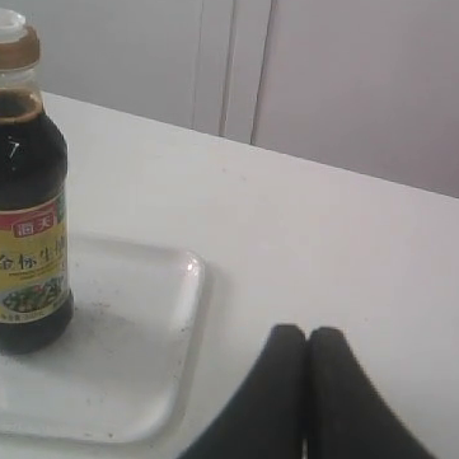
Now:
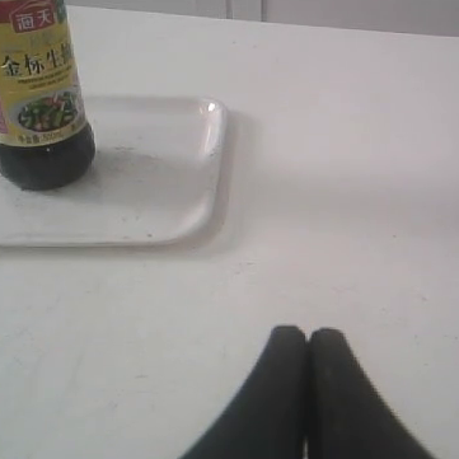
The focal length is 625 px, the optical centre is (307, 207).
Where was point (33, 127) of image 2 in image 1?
[17, 309]
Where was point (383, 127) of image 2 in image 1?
[349, 305]
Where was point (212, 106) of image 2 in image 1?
[192, 265]
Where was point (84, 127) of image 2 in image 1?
[65, 300]
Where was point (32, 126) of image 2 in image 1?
[16, 308]
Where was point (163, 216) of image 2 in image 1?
[127, 402]
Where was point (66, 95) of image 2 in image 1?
[53, 281]
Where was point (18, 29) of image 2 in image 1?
[17, 235]
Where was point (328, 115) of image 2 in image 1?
[300, 282]
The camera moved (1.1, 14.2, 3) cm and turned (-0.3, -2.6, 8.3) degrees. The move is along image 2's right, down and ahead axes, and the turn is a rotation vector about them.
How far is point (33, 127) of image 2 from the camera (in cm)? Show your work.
In image 1: (17, 309)
Lens distortion: small
With the camera's turn undone = (17, 309) rotated by (0.3, 2.6, -8.3) degrees = (68, 342)
Shift in y = 342 - 127 = 215 px
Pixels from centre = 342 - 207 = 135 px
Depth = (focal length · move down - pixels from centre · move ahead) / shift = (625 · 14.2 - 135 · 3) / 215 = (8875 - 405) / 215 = 8470 / 215 = 39.4 cm
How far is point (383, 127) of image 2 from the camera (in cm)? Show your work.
In image 1: (349, 305)
Lens distortion: small
With the camera's turn undone = (349, 305) rotated by (0.3, 2.6, -8.3) degrees = (391, 293)
Shift in y = 293 - 127 = 166 px
Pixels from centre = 293 - 207 = 86 px
Depth = (focal length · move down - pixels from centre · move ahead) / shift = (625 · 14.2 - 86 · 3) / 166 = (8875 - 258) / 166 = 8617 / 166 = 51.9 cm
